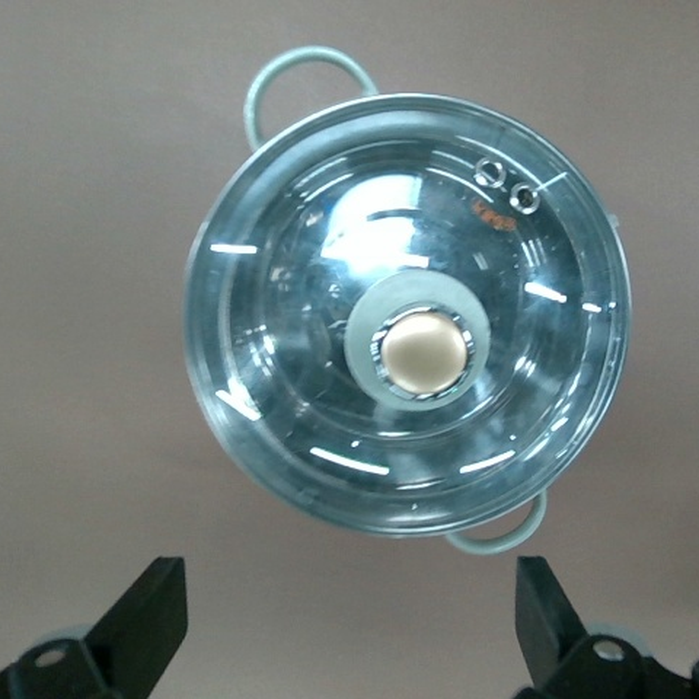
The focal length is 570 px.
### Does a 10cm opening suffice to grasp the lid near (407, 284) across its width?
No

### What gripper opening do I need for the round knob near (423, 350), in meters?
0.037

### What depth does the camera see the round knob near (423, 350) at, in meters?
0.248

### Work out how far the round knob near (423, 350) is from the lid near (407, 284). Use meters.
0.036

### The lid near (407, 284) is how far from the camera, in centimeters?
26.5

